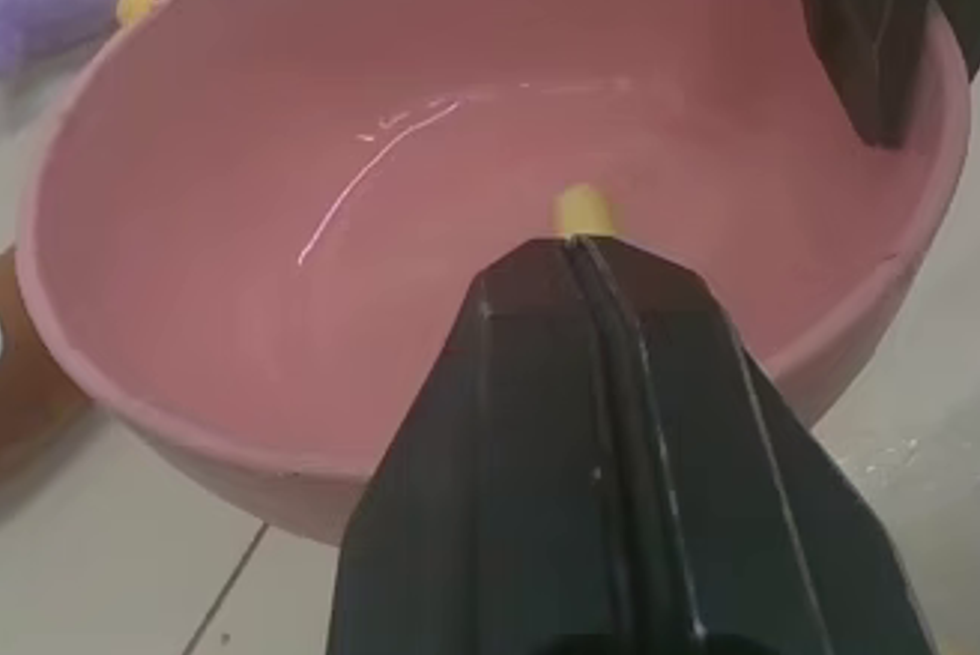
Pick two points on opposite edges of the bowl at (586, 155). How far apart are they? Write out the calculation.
Real size ≈ 11.8 cm
Opposite edges: (28, 299), (960, 60)
Apparent size = √((960 - 28)² + (299 - 60)²) = 962 px
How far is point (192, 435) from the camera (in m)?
0.112
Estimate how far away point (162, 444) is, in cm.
11.9
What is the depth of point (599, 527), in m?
0.062
